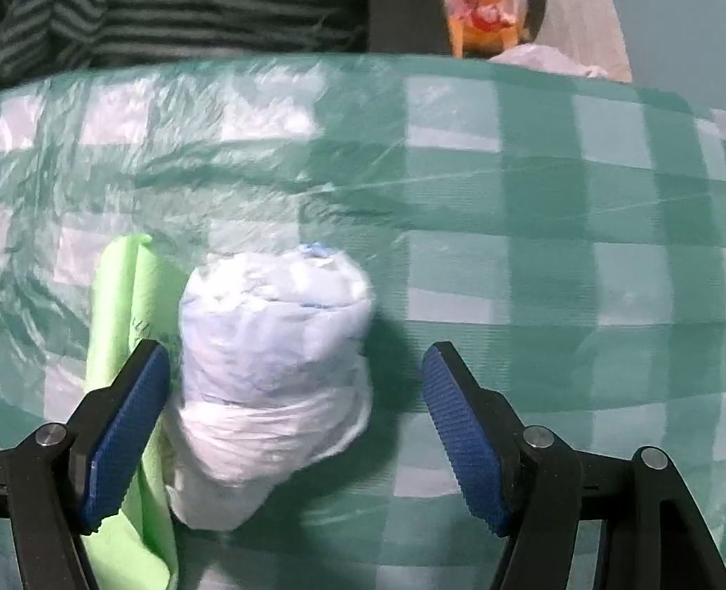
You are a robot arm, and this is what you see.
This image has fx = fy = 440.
The real-world distance between the surface at (632, 250) and the surface at (198, 516) is approximately seven inches.
A straight line from the surface at (18, 199) to the surface at (351, 17) would be eleven inches long.
The surface at (351, 17) is at a depth of twelve inches.
Weighing the surface at (632, 250) against the surface at (188, 458) for camera distance, the nearer is the surface at (188, 458).
As far as I can tell, the surface at (18, 199) is six inches from the camera.
For the surface at (274, 471) versus the surface at (110, 10), the deeper object is the surface at (110, 10).
A straight line from the surface at (188, 458) to the surface at (274, 471) would be one inch long.
